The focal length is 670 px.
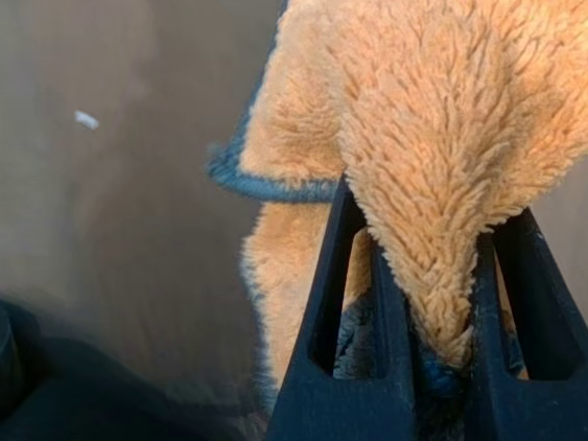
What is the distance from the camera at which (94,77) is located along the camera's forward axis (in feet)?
1.476

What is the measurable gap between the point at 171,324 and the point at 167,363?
39 millimetres

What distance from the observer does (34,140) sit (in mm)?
476

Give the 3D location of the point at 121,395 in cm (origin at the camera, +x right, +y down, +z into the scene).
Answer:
(-14.2, 14.4, 57.8)

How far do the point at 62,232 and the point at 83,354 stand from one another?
0.371 ft

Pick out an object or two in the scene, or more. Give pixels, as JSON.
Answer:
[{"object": "cloth", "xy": [502, 24]}]

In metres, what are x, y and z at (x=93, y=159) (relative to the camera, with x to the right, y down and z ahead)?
(-0.138, -0.043, 0.478)

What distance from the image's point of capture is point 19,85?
0.459 m

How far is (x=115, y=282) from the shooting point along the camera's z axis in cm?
52.4

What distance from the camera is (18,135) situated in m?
0.476

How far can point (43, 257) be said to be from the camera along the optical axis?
0.521 m

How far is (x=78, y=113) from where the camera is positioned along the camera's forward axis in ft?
1.520

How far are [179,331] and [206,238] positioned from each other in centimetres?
8.9

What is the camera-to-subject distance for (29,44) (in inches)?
17.51
